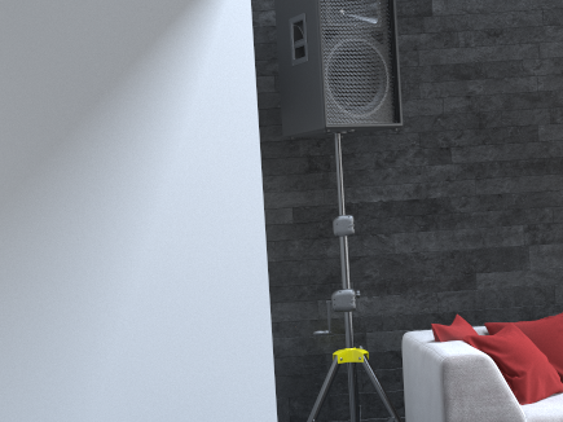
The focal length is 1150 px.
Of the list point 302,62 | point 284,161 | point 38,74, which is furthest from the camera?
point 284,161

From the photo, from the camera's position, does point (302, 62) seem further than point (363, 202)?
No

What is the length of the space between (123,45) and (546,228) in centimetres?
267

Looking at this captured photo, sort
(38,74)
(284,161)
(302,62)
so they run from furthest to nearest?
(284,161) → (302,62) → (38,74)

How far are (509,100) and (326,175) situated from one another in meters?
1.00

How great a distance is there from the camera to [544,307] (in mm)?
5907

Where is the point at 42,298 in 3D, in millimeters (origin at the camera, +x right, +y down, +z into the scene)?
(-881, 321, 4185)

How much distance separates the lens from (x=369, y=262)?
5.87 m

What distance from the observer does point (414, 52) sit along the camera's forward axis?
5.88m

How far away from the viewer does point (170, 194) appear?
4210 millimetres

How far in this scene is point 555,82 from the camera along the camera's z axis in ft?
19.4

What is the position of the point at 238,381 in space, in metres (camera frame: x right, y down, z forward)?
(-0.16, 0.63, 4.22)

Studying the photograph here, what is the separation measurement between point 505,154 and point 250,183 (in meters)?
2.10

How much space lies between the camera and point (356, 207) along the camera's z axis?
587cm

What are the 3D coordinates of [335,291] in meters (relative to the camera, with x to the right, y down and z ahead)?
(0.26, 0.38, 5.41)

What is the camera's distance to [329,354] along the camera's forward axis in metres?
5.86

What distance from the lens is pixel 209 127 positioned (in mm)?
4219

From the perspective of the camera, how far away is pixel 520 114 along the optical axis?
591 cm

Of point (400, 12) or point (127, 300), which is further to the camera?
point (400, 12)

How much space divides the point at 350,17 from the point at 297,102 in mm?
458

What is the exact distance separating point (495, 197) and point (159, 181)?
2.28m

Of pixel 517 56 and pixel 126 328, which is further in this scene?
pixel 517 56

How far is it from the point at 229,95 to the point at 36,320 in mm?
1091
